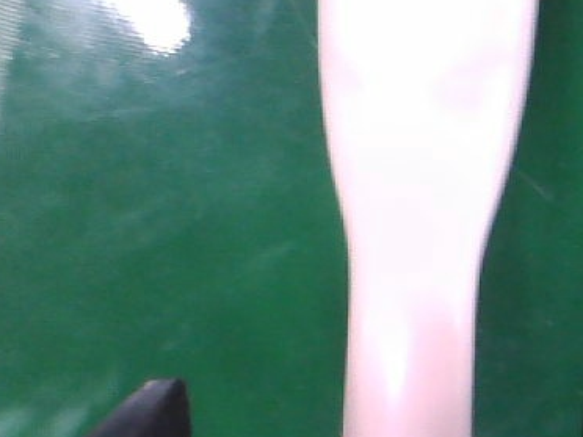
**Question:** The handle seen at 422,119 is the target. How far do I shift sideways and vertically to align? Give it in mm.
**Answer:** Right by 7 millimetres, up by 40 millimetres

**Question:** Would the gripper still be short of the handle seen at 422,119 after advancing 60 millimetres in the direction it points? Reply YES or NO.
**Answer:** NO

